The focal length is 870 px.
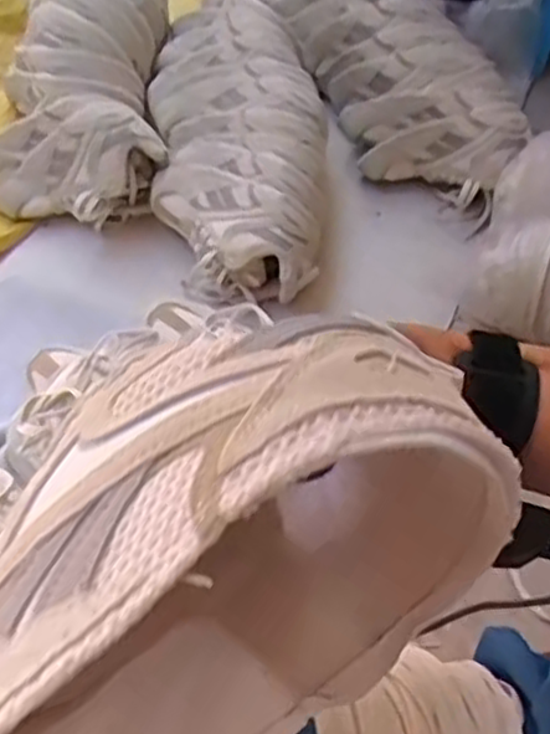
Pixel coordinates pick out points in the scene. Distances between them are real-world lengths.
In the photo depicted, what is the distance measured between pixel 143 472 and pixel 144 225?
957 millimetres

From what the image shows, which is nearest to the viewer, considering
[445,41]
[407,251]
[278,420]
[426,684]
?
[278,420]

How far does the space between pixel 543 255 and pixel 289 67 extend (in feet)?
1.40

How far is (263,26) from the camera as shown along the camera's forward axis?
3.860 ft

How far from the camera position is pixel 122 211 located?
1130 millimetres

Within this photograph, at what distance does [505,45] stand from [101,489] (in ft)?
4.34

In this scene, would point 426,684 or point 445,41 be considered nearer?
point 426,684

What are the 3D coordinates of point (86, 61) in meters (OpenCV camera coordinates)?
(-0.238, -0.385, 1.154)

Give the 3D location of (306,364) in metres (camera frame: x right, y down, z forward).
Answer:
(0.007, 0.000, 0.203)

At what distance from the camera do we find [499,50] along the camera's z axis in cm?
137.6

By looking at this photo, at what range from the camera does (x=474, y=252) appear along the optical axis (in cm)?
100.2

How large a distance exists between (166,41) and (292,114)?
13.62 inches

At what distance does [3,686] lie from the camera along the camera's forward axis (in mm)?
170

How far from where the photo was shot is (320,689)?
282 mm

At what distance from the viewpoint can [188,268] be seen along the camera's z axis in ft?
3.51

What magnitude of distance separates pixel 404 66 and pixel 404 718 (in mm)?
989

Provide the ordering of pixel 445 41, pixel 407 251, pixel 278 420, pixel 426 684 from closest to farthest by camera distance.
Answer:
pixel 278 420, pixel 426 684, pixel 407 251, pixel 445 41

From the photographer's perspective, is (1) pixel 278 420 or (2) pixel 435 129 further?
(2) pixel 435 129

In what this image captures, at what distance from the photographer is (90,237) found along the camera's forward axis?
3.686 ft

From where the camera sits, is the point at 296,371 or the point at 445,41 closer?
the point at 296,371

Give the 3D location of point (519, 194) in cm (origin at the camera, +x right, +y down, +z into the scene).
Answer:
(30.4, -21.3, 107.8)

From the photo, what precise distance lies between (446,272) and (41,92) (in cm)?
56.5

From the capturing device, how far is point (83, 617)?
0.17 m
